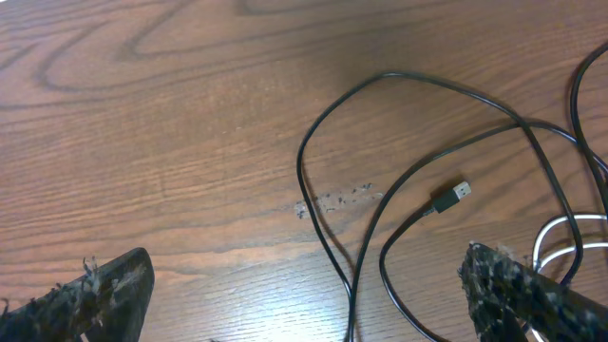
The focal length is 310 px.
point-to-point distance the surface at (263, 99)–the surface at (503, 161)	22.4 centimetres.
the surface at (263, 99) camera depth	30.3 centimetres.
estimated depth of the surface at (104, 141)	32.6 centimetres.
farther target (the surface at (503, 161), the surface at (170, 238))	The surface at (170, 238).
